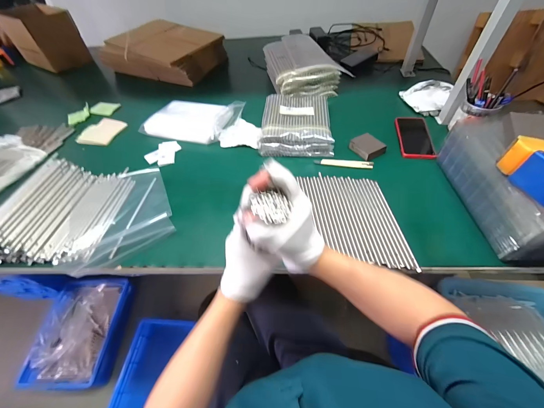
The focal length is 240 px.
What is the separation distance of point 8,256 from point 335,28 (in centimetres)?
135.3

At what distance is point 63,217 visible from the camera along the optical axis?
529mm

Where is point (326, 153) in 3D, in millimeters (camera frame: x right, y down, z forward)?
(141, -130, 620)

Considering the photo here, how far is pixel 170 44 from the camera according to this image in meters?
0.885

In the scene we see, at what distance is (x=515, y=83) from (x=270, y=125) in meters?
2.015

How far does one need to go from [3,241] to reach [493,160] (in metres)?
0.925

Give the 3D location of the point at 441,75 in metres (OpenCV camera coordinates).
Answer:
(0.562, -0.426, 0.793)

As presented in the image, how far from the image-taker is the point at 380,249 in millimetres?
449

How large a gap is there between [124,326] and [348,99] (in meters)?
1.295

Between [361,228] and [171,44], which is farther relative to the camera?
[171,44]

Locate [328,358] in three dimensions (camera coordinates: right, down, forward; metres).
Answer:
(0.066, 0.181, 0.279)

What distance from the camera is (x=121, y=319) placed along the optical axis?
41.57 inches

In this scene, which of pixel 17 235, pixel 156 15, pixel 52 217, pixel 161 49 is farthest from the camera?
pixel 156 15

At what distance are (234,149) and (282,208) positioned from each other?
0.449 metres

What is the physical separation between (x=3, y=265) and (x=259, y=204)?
58.8 centimetres

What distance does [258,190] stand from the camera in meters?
0.261

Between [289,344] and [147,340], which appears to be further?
[147,340]

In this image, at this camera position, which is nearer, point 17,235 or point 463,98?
point 17,235

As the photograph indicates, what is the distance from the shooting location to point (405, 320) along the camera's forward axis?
0.289 meters

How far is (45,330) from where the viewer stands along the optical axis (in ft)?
3.207

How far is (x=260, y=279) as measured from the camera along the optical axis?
0.327 metres

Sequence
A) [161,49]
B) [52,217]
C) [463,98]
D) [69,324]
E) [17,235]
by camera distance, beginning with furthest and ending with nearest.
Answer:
1. [69,324]
2. [161,49]
3. [463,98]
4. [52,217]
5. [17,235]

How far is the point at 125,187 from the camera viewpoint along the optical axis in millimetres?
591
